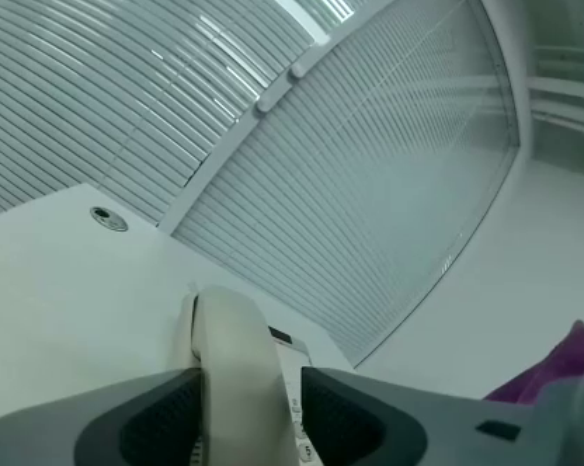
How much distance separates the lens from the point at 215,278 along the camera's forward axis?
1.396ft

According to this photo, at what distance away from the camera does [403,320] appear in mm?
938

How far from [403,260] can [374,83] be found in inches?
23.88

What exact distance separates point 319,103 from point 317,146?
0.336ft

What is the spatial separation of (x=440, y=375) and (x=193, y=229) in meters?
1.09

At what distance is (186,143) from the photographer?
389 mm

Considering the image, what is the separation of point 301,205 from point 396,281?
1.816ft

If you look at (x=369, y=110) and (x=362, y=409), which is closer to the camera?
(x=362, y=409)

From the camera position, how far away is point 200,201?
0.44 metres

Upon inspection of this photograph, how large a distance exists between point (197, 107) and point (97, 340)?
0.43m

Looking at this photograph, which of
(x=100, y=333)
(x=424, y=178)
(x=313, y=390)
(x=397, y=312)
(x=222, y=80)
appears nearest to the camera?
(x=313, y=390)

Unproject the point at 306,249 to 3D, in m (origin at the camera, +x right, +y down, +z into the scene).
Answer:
(0.042, 0.045, 0.594)

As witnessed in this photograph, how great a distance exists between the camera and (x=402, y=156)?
62.4 centimetres

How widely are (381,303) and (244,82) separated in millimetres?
877

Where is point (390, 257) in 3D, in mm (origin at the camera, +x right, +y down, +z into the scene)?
(363, 82, 753)

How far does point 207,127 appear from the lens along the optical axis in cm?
39.6

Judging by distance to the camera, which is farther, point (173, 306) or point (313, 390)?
point (173, 306)

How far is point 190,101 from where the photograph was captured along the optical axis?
36.5 centimetres

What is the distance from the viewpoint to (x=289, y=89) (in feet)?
1.43

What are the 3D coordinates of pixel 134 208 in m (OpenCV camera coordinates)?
(-0.330, -0.063, 0.379)

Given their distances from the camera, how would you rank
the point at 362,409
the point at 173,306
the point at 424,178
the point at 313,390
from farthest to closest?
the point at 424,178 > the point at 173,306 > the point at 313,390 > the point at 362,409

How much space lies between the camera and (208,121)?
394mm

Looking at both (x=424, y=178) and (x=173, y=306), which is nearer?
(x=173, y=306)
